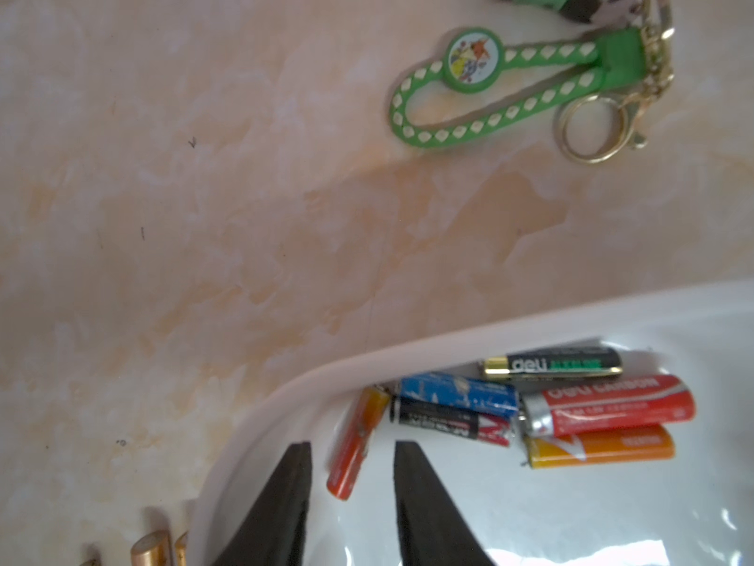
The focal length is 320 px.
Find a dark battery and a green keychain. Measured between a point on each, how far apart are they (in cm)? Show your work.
Dark battery: pixel (456, 421), depth ≈ 11.5 cm
Green keychain: pixel (623, 71), depth ≈ 11.2 cm
Offset in the image plane ≈ 13.1 cm
Depth offset = 11.5 - 11.2 = 0.3 cm
Straight-line distance = √(offset in the image plane² + depth offset²) = √(13.1² + 0.3²) = 13.1 cm
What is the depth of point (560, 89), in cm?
11.8
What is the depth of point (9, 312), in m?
0.171
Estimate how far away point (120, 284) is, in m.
0.158
